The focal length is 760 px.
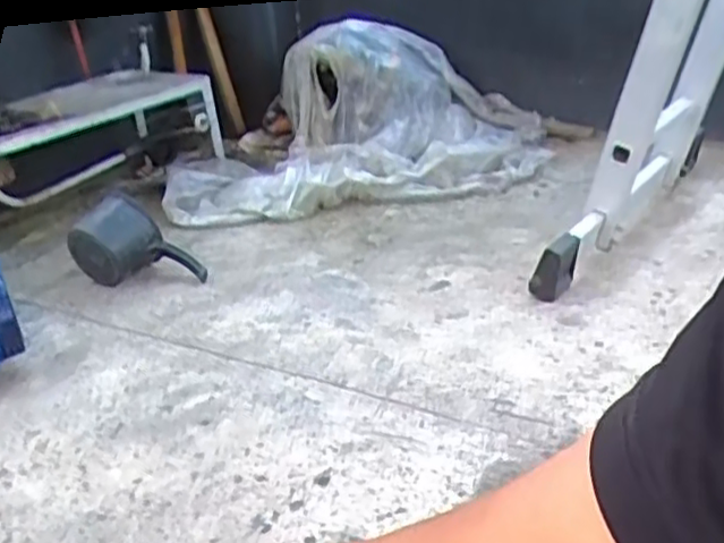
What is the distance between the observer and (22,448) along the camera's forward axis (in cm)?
96.6

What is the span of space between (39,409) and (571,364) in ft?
2.35

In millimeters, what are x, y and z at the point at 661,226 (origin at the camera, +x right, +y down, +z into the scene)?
(533, -81, 1363)

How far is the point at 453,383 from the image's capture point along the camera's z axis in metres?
1.00

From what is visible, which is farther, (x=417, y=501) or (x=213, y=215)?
(x=213, y=215)

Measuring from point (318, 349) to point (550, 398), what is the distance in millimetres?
339

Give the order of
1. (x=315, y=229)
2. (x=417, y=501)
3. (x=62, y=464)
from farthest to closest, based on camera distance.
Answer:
(x=315, y=229)
(x=62, y=464)
(x=417, y=501)

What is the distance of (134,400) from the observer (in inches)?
40.62

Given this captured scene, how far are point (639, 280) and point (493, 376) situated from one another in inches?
13.96

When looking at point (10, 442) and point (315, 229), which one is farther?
point (315, 229)

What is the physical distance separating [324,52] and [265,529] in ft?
3.97

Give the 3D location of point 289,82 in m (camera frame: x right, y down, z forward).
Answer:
(-0.169, -0.440, 1.777)

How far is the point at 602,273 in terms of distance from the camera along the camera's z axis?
128.6 centimetres

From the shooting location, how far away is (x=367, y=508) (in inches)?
31.56

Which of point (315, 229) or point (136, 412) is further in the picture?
point (315, 229)

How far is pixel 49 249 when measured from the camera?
155.0 cm

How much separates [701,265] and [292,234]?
0.73 meters

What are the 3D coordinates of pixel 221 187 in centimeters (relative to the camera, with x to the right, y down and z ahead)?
(-30.4, -18.1, 165.3)

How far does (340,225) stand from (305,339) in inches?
16.32

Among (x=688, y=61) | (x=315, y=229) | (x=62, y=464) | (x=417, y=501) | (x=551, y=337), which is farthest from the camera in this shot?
(x=315, y=229)

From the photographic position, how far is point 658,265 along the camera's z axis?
4.091ft

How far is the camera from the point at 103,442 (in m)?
0.96

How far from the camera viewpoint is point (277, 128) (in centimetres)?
204.6
